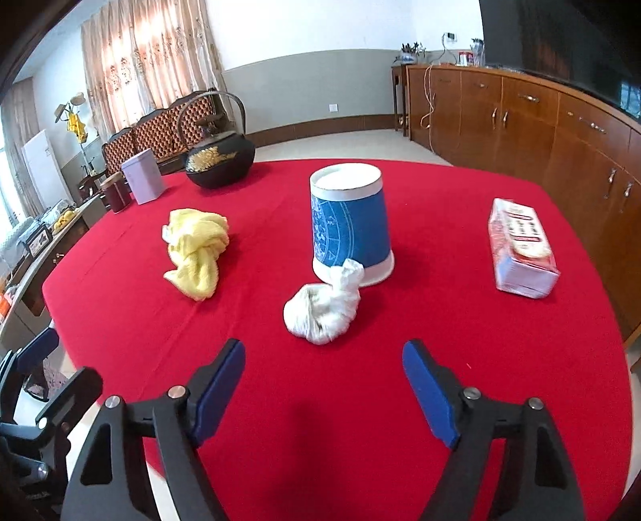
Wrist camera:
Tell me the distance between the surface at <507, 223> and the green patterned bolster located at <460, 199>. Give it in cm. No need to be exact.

not in view

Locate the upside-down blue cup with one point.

<351, 223>

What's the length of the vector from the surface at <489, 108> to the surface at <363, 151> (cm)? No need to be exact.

around 110 cm

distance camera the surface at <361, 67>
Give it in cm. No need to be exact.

around 179 cm

